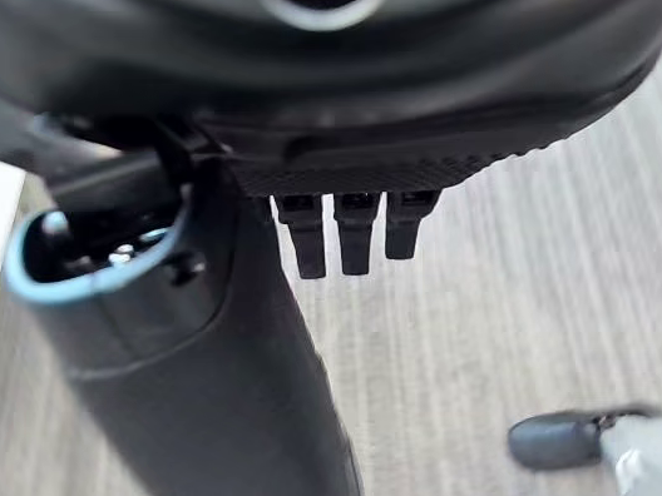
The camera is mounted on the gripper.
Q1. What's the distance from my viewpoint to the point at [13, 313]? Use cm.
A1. approx. 77.8 cm

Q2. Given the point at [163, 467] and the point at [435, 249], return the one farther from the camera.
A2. the point at [435, 249]

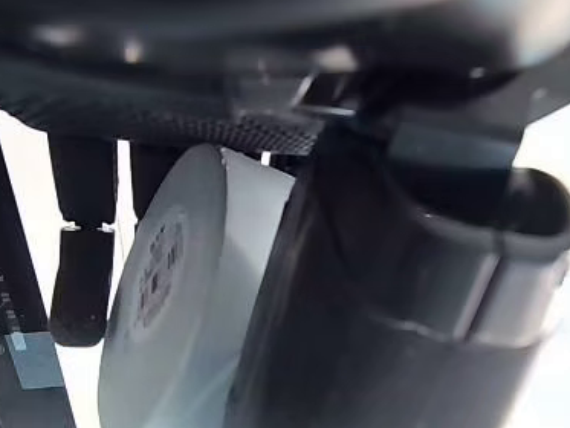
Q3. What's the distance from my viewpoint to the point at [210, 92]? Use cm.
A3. approx. 5.6 cm

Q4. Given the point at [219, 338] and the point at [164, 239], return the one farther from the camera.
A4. the point at [164, 239]

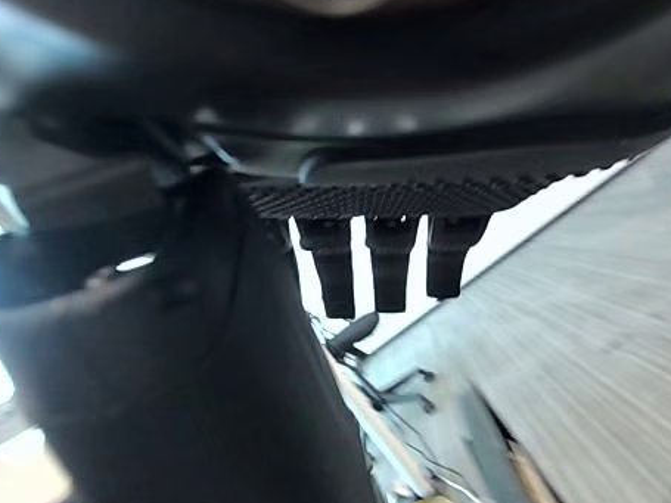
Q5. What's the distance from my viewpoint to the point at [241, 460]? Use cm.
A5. approx. 6.2 cm

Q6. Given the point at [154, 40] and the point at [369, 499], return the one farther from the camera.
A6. the point at [369, 499]

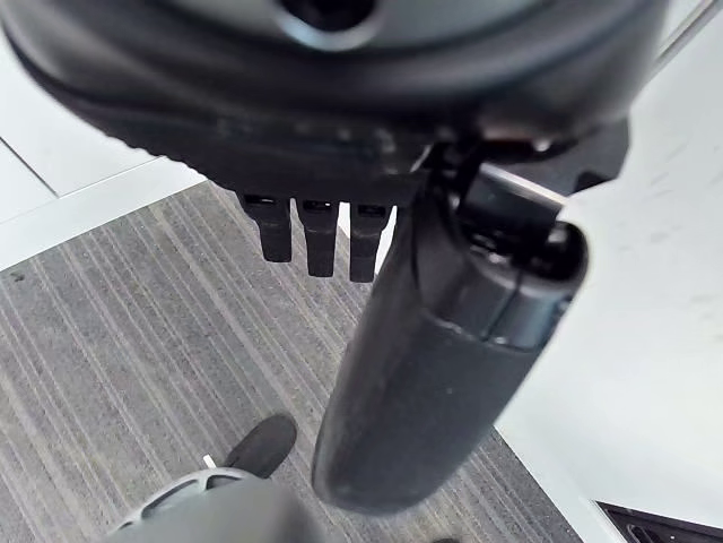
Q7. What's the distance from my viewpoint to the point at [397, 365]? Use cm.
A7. approx. 5.8 cm

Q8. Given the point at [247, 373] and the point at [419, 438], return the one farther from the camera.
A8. the point at [247, 373]

